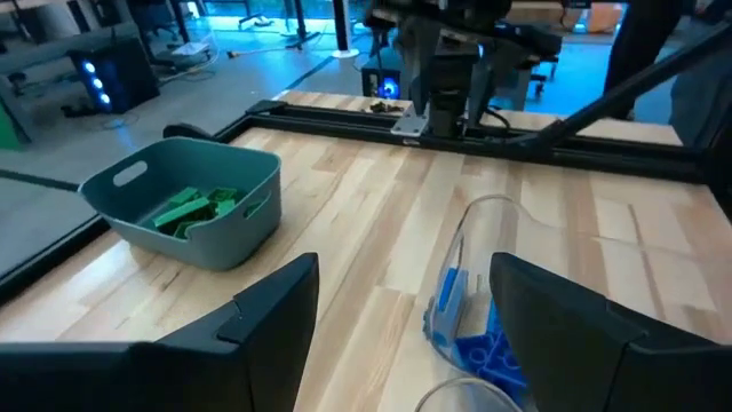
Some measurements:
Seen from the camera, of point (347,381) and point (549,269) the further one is point (549,269).
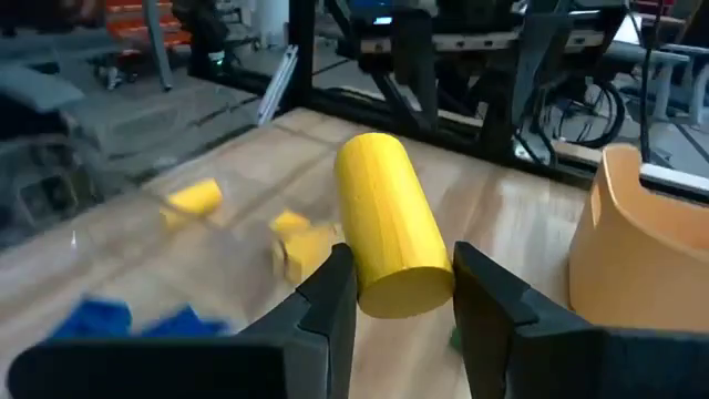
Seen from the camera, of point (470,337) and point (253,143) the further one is point (253,143).
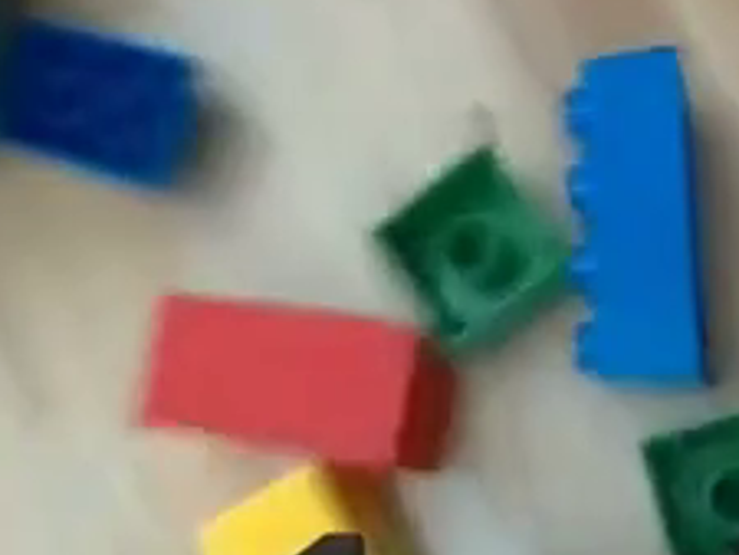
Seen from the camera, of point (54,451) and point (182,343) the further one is point (54,451).
